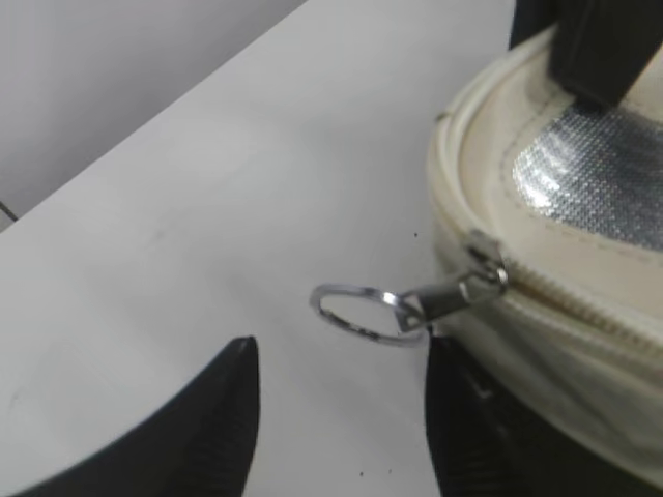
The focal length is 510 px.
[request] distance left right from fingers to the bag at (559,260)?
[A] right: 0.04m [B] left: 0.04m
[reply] [A] right: 0.04m
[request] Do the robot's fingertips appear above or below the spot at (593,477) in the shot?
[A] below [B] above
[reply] [B] above
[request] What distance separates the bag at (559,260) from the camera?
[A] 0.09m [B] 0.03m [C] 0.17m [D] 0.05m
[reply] [A] 0.09m
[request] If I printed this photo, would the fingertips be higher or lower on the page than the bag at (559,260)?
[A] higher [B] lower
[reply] [B] lower
